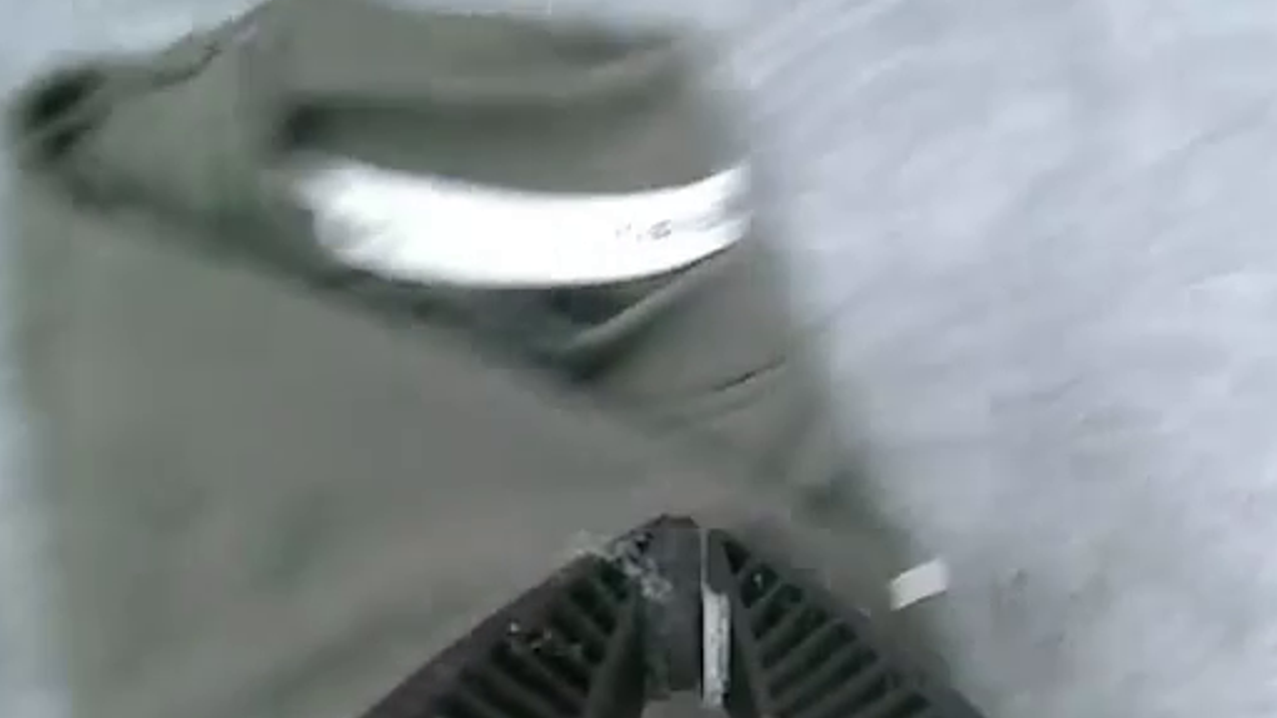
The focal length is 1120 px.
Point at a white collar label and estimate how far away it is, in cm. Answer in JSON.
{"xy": [517, 230], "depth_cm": 14.7}
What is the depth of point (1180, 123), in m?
0.195
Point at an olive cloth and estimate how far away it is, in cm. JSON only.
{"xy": [278, 492], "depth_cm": 14.7}
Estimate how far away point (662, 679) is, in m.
0.123
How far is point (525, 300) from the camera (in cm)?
15.1
